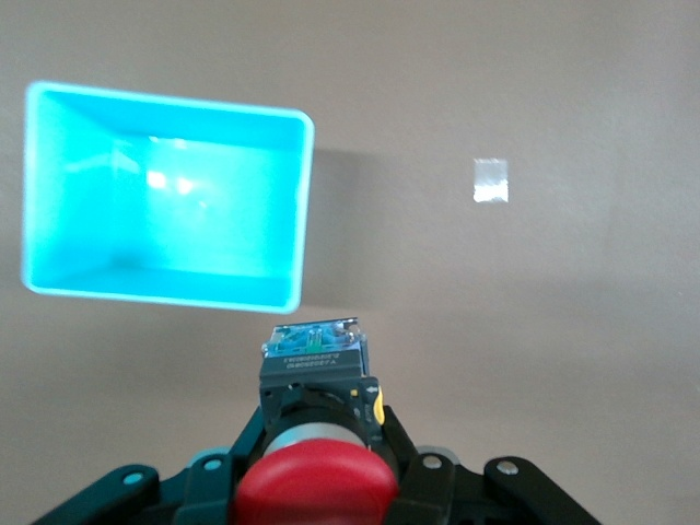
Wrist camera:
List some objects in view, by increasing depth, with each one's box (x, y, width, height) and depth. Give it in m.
1. blue plastic bin: [23, 82, 291, 231]; 0.289 m
2. silver tape piece: [474, 159, 35, 44]; 0.304 m

